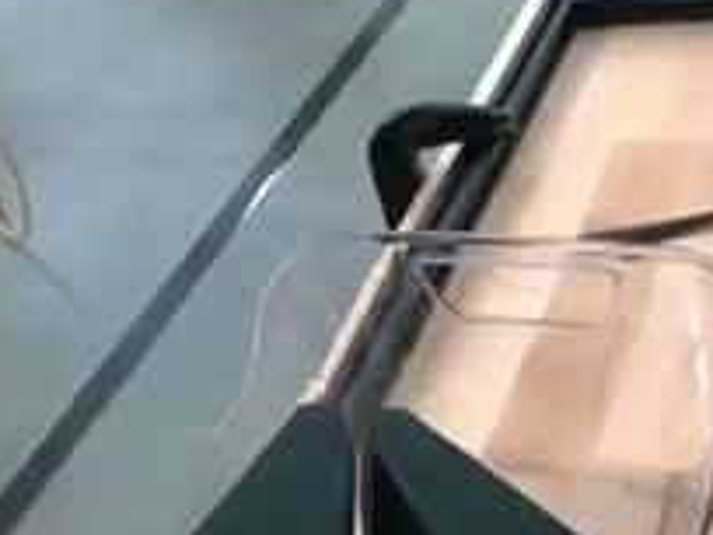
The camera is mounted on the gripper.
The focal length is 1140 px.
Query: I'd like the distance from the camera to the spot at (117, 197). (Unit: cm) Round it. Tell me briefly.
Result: From the viewpoint of this photo, the spot at (117, 197) is 248 centimetres away.
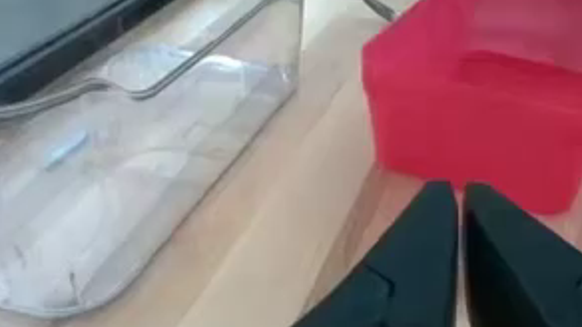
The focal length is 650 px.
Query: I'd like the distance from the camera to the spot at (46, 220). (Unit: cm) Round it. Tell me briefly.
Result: From the viewpoint of this photo, the spot at (46, 220) is 34 centimetres away.
